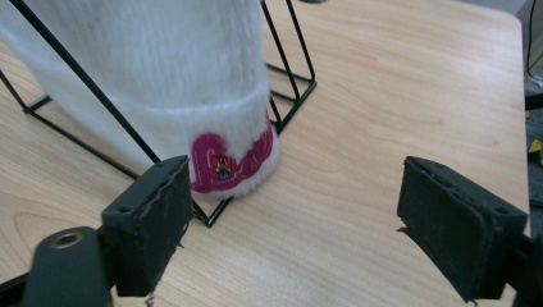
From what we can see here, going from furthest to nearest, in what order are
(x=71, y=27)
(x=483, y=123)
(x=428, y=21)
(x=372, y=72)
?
(x=428, y=21), (x=372, y=72), (x=483, y=123), (x=71, y=27)

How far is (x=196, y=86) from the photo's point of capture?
0.13m

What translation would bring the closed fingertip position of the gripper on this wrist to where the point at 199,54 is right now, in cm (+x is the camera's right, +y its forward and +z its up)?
(-4.0, 0.8, 5.0)

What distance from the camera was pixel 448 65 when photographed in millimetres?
279

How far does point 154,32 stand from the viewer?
0.379ft

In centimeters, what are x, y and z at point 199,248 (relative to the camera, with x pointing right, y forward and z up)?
(-4.3, 16.7, -5.8)

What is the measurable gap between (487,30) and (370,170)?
265 millimetres

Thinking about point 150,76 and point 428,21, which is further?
point 428,21

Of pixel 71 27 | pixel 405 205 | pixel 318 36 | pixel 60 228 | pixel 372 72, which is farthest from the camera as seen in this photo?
pixel 318 36

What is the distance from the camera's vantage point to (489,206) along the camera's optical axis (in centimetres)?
6.6

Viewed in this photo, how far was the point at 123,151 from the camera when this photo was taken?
20.3 cm

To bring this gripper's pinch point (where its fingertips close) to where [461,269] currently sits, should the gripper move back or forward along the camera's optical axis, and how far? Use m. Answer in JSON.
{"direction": "back", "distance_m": 0.040}

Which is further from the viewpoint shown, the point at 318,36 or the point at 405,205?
the point at 318,36

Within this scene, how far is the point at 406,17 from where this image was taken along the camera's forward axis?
13.14 inches

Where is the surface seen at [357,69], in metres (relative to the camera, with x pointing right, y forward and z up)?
(0.085, 0.271, 0.082)

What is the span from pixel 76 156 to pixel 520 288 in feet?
0.81

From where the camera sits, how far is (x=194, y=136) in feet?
0.48

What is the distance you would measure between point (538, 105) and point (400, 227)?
1128 mm

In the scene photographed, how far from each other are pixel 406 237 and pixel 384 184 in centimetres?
3.8

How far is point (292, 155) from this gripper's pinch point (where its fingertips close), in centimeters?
9.7

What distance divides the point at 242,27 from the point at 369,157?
0.452ft

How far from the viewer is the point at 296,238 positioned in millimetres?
173

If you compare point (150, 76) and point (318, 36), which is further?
point (318, 36)

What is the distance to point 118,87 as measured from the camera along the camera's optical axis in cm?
13.9

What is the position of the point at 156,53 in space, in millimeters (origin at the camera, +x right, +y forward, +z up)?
(-50, 121, 44)

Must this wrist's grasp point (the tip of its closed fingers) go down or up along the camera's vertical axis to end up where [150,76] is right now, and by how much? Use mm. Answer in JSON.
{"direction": "up", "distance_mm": 42}

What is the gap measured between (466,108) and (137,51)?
26.1cm
